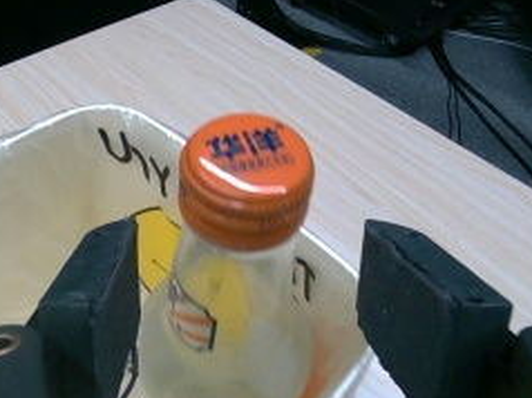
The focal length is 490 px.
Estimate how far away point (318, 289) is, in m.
0.18
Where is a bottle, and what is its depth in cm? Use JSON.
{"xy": [226, 340], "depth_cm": 11.1}
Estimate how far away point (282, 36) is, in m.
1.65
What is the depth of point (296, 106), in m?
0.45
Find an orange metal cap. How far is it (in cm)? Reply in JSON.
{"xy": [244, 166], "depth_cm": 9.4}
